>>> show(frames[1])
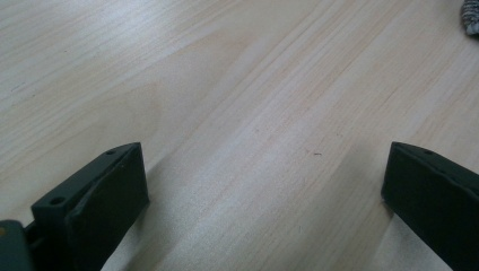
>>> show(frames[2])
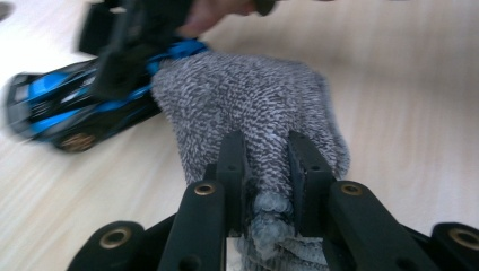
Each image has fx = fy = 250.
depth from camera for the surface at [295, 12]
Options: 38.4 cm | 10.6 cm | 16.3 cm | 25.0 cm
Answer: 25.0 cm
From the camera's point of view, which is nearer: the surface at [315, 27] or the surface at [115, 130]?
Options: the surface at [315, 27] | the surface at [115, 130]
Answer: the surface at [115, 130]
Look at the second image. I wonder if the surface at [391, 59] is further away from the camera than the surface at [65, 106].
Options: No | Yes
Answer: Yes
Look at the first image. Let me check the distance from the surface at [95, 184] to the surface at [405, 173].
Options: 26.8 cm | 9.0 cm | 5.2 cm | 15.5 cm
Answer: 9.0 cm
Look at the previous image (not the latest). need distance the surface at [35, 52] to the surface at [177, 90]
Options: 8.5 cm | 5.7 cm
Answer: 8.5 cm
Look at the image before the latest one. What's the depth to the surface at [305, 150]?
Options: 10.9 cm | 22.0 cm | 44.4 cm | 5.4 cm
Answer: 10.9 cm
